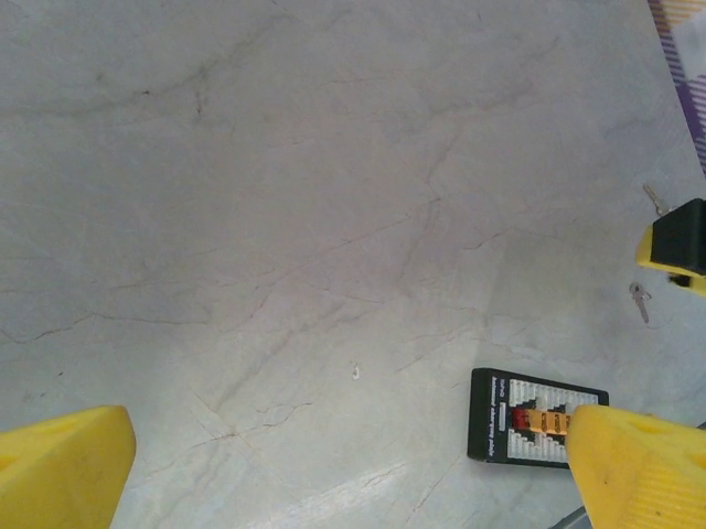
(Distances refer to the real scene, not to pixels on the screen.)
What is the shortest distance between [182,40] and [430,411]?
12.23 inches

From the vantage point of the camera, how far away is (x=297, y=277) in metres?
0.290

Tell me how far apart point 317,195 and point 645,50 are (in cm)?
56.8

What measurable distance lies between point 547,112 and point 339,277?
315mm

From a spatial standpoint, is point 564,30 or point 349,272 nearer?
point 349,272

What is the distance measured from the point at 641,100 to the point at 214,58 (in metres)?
0.540

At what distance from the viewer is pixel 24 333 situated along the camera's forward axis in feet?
0.714

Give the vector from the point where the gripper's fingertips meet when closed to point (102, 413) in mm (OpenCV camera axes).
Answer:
(-49, -6, -9)

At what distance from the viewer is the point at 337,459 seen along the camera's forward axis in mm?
277

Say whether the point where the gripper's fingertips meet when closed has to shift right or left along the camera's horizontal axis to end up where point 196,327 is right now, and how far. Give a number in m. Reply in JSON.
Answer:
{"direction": "left", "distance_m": 0.089}

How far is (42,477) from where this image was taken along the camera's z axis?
6.7cm

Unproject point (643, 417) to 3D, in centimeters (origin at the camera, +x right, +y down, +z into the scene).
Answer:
(5.7, 2.9, 8.2)

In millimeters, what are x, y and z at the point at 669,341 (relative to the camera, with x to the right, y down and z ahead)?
(355, 83, 472)

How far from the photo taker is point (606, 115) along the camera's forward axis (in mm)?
507

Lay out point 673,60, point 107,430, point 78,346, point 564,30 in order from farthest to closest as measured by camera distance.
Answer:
point 673,60, point 564,30, point 78,346, point 107,430

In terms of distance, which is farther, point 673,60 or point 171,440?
point 673,60

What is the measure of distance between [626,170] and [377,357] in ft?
1.322

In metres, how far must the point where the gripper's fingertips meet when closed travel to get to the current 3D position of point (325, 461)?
0.202

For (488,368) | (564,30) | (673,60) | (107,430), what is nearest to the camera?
(107,430)

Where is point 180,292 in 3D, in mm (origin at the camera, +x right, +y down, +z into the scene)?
(-98, 16, 255)

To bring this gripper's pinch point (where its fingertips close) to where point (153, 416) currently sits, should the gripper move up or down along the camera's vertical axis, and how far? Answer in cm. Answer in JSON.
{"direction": "down", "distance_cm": 4.7}

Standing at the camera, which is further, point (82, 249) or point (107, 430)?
point (82, 249)

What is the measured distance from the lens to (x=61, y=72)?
0.820ft

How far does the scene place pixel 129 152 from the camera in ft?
0.847

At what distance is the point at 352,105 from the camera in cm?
34.0

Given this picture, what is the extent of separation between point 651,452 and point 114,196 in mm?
267

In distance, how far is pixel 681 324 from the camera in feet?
1.603
